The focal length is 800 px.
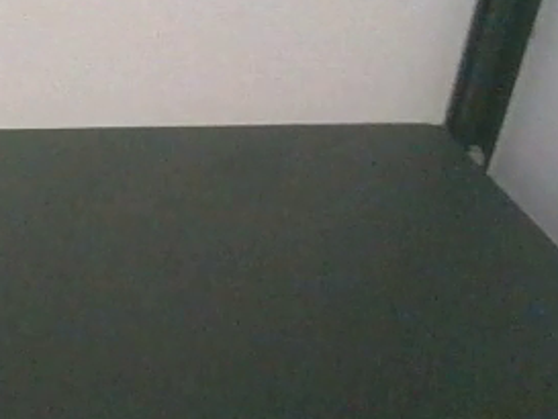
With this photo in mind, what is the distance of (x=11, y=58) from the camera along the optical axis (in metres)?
0.49

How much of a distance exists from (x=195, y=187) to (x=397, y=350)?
6.36 inches

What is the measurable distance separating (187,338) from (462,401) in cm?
11.4

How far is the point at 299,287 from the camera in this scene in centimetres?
38.4

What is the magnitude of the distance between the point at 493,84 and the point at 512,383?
26.2cm

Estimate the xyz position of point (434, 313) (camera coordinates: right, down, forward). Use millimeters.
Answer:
(70, 48, 381)

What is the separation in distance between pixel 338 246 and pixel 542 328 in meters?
0.10

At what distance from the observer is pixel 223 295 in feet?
1.21

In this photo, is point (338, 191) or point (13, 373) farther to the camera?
point (338, 191)

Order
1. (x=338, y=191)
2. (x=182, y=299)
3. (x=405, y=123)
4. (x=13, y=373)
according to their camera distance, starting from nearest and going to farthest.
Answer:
(x=13, y=373)
(x=182, y=299)
(x=338, y=191)
(x=405, y=123)

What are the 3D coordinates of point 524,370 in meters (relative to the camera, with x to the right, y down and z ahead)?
(0.102, 0.069, 0.354)

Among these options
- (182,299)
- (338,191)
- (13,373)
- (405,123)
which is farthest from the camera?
(405,123)

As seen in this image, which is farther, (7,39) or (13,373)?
(7,39)

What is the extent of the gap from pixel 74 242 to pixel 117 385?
0.11 m

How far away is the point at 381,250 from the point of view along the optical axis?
1.385 ft

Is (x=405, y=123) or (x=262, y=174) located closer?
(x=262, y=174)

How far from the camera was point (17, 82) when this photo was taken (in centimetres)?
49.6

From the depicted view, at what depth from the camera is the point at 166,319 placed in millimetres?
346

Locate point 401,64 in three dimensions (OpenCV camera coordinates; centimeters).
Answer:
(7.9, -9.6, 56.2)

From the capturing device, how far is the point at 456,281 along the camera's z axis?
408 mm

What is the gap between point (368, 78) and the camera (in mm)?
562

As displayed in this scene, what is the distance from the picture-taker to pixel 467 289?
0.40 m

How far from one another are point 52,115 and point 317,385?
282 millimetres
